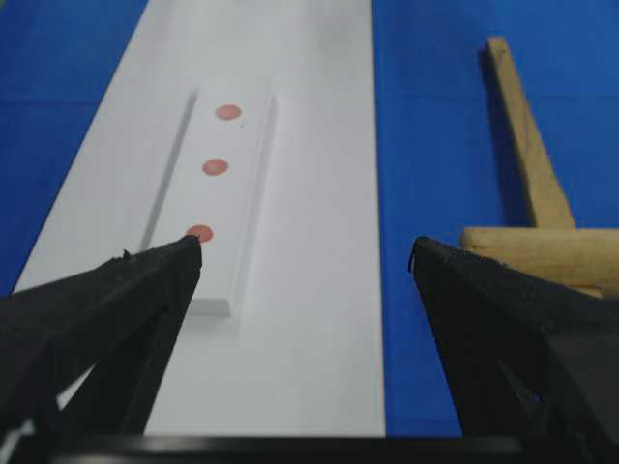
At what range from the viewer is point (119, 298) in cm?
11.4

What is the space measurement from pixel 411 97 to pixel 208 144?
0.575ft

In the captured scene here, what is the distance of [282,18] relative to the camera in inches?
23.24

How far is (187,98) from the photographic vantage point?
50.7cm

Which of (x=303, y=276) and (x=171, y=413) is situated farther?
(x=303, y=276)

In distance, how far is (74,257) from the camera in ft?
1.282

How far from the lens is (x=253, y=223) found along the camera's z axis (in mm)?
402

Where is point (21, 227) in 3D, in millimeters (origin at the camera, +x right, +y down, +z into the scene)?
(-188, -1, 417)

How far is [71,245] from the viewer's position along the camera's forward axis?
398 mm

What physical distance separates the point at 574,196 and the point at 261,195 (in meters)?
0.213

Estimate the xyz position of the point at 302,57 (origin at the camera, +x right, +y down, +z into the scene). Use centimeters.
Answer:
(0.3, -15.1, 54.2)

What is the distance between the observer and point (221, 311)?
1.147 ft

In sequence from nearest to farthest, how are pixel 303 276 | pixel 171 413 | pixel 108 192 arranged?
pixel 171 413
pixel 303 276
pixel 108 192

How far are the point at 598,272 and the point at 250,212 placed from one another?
0.672ft

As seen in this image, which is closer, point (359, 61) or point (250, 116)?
point (250, 116)

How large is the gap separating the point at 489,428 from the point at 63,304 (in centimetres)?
8.4

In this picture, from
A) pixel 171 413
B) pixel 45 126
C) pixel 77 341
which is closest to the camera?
pixel 77 341

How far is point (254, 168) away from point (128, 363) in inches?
11.49

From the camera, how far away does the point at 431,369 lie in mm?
329

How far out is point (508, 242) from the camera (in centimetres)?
32.4

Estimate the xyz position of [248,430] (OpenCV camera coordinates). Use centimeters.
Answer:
(-2.5, 10.0, 30.6)

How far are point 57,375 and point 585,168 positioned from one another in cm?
42.3

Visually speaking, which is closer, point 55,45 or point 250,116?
point 250,116
